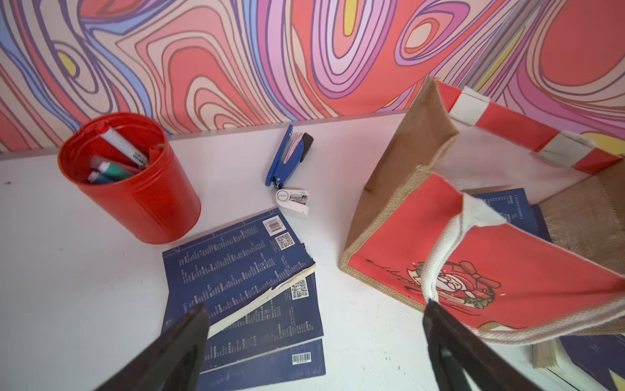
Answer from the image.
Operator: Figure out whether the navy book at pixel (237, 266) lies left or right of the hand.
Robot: left
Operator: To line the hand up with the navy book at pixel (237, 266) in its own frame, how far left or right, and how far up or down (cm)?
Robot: 11.1 centimeters to the left / 14.7 centimeters down
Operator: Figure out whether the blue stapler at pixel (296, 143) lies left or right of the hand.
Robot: left
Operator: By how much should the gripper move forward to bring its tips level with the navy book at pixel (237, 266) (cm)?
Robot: 17.7 centimeters
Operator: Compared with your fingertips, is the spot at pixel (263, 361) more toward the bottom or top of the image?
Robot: bottom
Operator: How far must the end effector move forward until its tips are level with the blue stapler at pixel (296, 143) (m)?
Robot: 0.413 meters
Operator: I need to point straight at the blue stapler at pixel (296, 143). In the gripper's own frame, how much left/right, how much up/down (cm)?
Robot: 3.8 centimeters to the left / 3.9 centimeters down
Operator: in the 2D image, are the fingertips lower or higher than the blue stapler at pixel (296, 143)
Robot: lower
